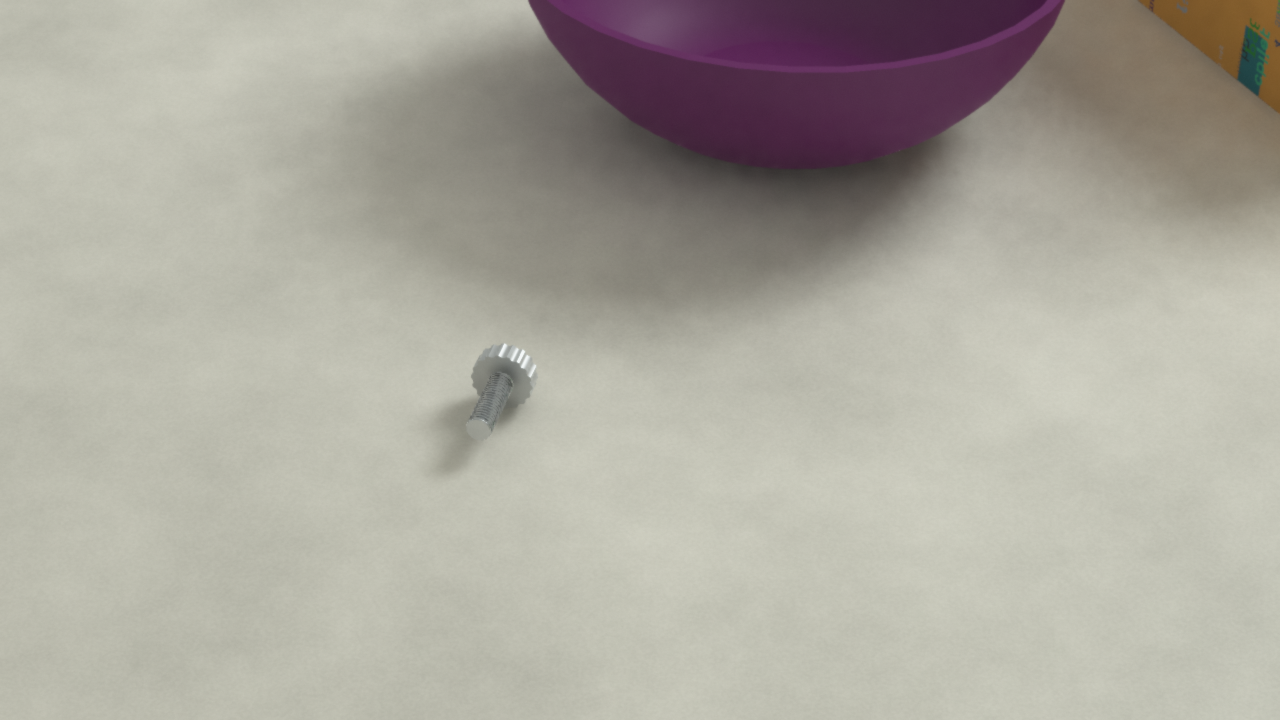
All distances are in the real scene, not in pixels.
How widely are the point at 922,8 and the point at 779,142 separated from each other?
0.104 m

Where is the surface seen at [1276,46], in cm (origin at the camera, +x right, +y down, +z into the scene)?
(17.0, -8.4, 73.9)

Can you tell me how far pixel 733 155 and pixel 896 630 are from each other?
0.559ft

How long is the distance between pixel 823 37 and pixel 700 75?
0.114 metres

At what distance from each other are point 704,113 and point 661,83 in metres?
0.013

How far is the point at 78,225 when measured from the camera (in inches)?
27.11

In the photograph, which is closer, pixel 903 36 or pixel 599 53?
pixel 599 53

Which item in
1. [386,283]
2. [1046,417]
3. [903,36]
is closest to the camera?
[1046,417]

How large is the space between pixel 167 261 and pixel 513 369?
10.7 centimetres

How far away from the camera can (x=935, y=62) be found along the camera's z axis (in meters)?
0.662

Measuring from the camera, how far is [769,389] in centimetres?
63.5

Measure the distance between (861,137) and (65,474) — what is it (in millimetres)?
211

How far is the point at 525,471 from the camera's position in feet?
1.993

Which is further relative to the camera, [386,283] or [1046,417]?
[386,283]

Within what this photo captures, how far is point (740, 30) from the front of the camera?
30.31 inches

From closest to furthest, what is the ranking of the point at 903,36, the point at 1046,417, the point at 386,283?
the point at 1046,417
the point at 386,283
the point at 903,36

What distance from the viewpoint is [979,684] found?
1.810ft

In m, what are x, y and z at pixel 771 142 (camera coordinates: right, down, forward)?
(0.032, -0.054, 0.680)

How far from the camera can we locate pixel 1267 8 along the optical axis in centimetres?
73.9

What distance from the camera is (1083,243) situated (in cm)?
69.0

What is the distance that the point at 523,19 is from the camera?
78.4 cm

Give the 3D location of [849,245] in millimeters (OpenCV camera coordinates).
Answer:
(52, -28, 687)
